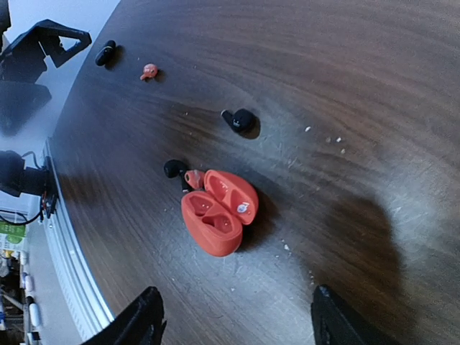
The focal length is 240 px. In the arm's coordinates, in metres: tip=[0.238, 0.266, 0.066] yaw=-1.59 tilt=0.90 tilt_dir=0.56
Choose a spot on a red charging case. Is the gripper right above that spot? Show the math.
Red charging case: pixel (216, 212)
Going straight down, the gripper lands at: (289, 281)
Error right in the picture ~ -0.037 m
Error up in the picture ~ 0.044 m
Picture right, in the arm's axes = (cos(yaw), sin(yaw)) = (cos(-1.59), sin(-1.59)) = (-0.019, -1.000)
Picture up, in the arm's axes = (-sin(yaw), cos(yaw)) = (1.000, -0.019)
Move = error right * picture right + error up * picture up = -0.037 * (-0.019, -1.000) + 0.044 * (1.000, -0.019) = (0.045, 0.036) m
Target = tip + move = (0.238, 0.266) + (0.045, 0.036) = (0.283, 0.302) m
Length of the move = sqrt(0.045**2 + 0.036**2) = 0.058 m
Lined up (within 0.02 m)? 0.058 >= 0.02, so no
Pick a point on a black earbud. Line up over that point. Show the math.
Black earbud: pixel (243, 121)
Going straight down, the gripper lands at: (289, 281)
Error right in the picture ~ -0.021 m
Error up in the picture ~ 0.106 m
Picture right, in the arm's axes = (cos(yaw), sin(yaw)) = (cos(-1.59), sin(-1.59)) = (-0.019, -1.000)
Picture up, in the arm's axes = (-sin(yaw), cos(yaw)) = (1.000, -0.019)
Move = error right * picture right + error up * picture up = -0.021 * (-0.019, -1.000) + 0.106 * (1.000, -0.019) = (0.106, 0.019) m
Target = tip + move = (0.238, 0.266) + (0.106, 0.019) = (0.344, 0.285) m
Length of the move = sqrt(0.106**2 + 0.019**2) = 0.108 m
Lined up before moving (within 0.02 m)? 0.108 >= 0.02, so no
